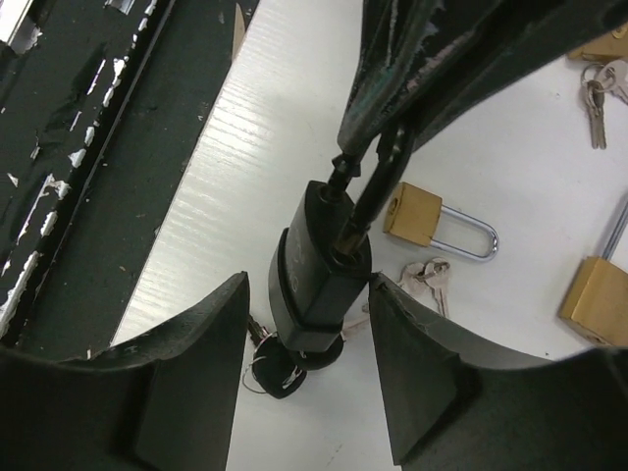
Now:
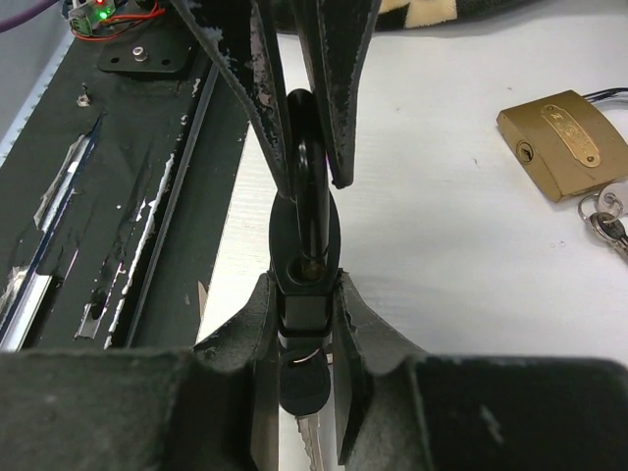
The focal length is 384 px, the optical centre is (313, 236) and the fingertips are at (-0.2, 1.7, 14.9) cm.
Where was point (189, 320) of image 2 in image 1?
[219, 52]
